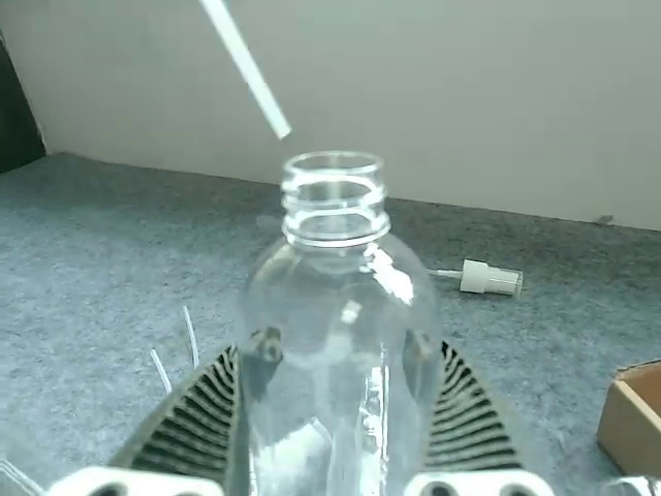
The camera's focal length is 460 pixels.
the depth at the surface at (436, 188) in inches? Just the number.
18.3
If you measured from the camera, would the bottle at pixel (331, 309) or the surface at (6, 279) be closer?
bottle at pixel (331, 309)
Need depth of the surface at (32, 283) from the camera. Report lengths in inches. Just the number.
15.3
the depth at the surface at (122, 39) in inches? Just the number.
21.1
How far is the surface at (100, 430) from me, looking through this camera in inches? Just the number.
10.0
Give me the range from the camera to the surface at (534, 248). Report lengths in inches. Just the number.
15.2
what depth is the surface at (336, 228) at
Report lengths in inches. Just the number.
3.3
